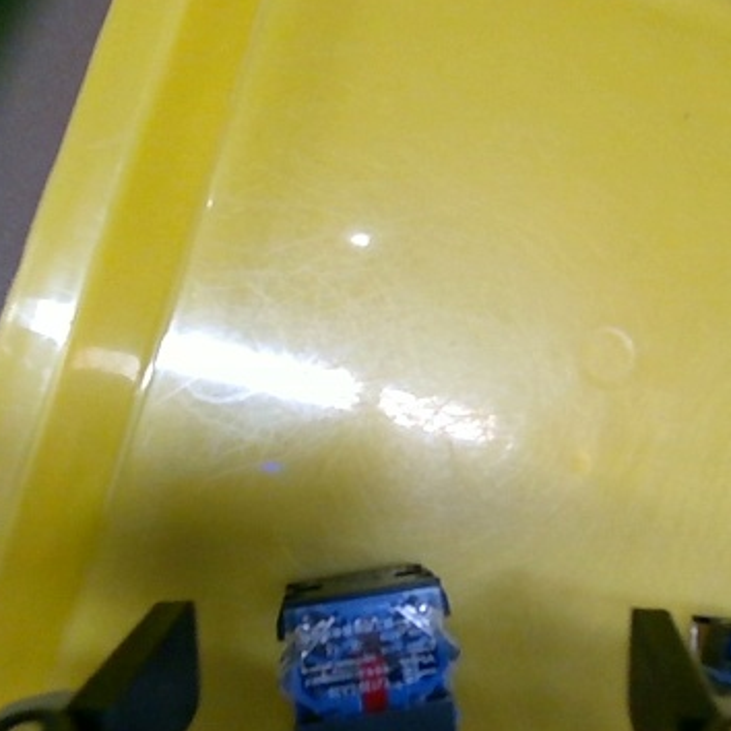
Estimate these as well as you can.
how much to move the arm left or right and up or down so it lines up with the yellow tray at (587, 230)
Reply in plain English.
The lateral and vertical move bringing the gripper in line with the yellow tray is 4.2 centimetres right and 8.3 centimetres up.
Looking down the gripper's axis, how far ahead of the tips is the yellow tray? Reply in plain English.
Measured along the approach axis, the fingertips are short of the yellow tray by 5.9 centimetres.
